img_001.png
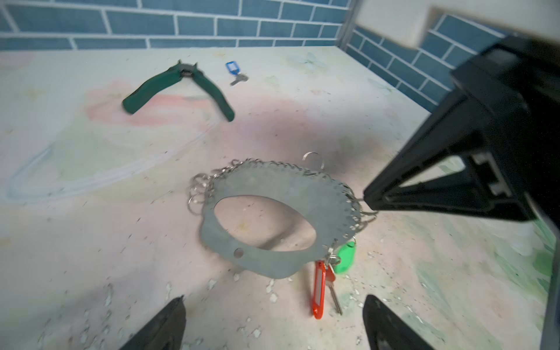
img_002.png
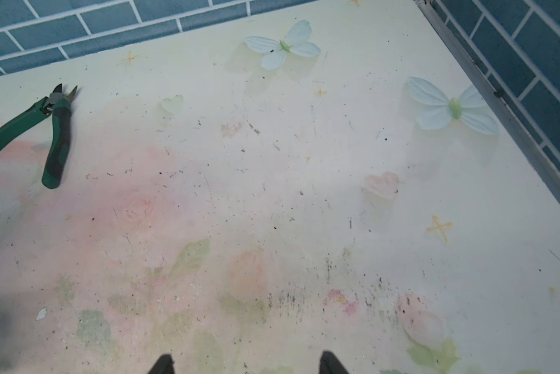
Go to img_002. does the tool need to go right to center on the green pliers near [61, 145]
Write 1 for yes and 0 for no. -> 0
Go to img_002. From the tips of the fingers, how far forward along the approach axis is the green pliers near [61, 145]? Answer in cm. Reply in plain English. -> Around 31.2 cm forward.
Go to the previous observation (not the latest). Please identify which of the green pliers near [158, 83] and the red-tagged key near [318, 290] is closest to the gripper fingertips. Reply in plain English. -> My pick is the red-tagged key.
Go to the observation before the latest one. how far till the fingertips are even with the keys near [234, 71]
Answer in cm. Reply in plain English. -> 42.2 cm or so.
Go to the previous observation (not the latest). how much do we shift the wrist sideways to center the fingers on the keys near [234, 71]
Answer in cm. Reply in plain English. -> Maybe 7.4 cm to the left.
